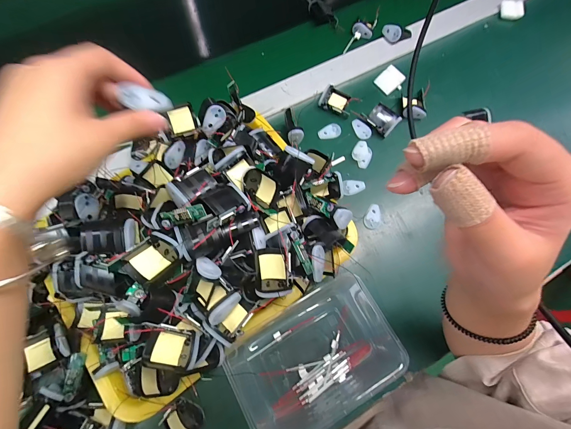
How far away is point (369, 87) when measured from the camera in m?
0.46

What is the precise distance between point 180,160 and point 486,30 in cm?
60.1

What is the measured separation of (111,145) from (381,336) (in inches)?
13.11

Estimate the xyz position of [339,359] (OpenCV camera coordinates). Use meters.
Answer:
(0.062, 0.167, 0.323)

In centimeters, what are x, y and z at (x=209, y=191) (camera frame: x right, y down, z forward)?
(-7.6, -2.3, 28.1)

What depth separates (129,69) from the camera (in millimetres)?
205

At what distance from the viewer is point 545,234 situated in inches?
5.11

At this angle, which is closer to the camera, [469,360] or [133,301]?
[133,301]

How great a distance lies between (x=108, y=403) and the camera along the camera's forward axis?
0.928 ft

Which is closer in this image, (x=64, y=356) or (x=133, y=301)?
(x=133, y=301)

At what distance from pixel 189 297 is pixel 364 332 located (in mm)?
209

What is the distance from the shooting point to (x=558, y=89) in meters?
0.74

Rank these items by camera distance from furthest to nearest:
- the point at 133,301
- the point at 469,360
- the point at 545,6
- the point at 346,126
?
the point at 545,6, the point at 346,126, the point at 469,360, the point at 133,301

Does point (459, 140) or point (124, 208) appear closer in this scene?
point (459, 140)

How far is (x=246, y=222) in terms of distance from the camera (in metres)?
0.28

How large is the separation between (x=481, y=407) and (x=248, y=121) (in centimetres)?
39.9

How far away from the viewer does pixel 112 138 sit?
18.8cm

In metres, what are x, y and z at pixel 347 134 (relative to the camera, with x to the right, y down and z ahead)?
(0.096, -0.122, 0.433)

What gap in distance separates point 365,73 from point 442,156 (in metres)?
0.41

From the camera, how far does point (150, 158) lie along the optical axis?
369mm

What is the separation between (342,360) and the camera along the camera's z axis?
32.4cm

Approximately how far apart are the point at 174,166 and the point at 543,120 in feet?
3.43

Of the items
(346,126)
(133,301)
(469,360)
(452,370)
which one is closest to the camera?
(133,301)
